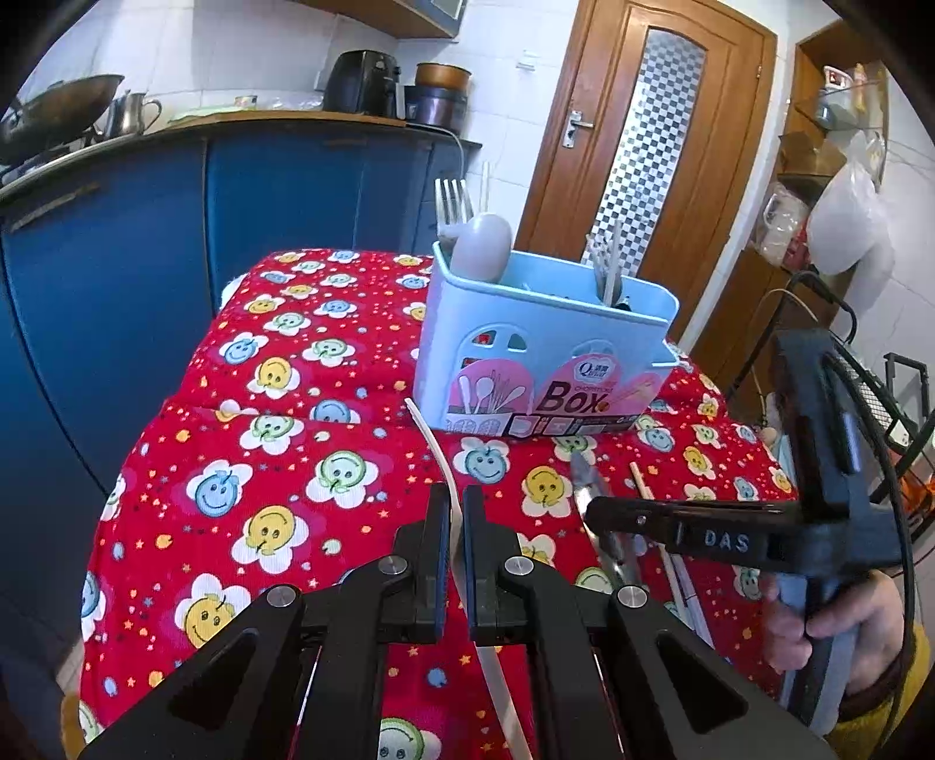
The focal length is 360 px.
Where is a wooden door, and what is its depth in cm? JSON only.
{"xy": [643, 146], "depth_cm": 104.8}
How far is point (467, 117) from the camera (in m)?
1.22
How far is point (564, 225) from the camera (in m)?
1.37
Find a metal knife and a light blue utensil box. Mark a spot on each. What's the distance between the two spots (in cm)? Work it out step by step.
Metal knife: at (585, 479), depth ~ 22.1 cm
Light blue utensil box: at (543, 339), depth ~ 19.4 cm
Difference across the image ~ 9.2 cm
Depth difference = 22.1 - 19.4 = 2.7 cm
Straight-line distance = sqrt(difference across the image**2 + depth difference**2) = sqrt(9.2**2 + 2.7**2) = 9.6 cm
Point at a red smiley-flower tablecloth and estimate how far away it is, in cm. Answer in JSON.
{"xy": [263, 467], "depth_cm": 18.2}
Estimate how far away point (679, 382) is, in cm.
36.0
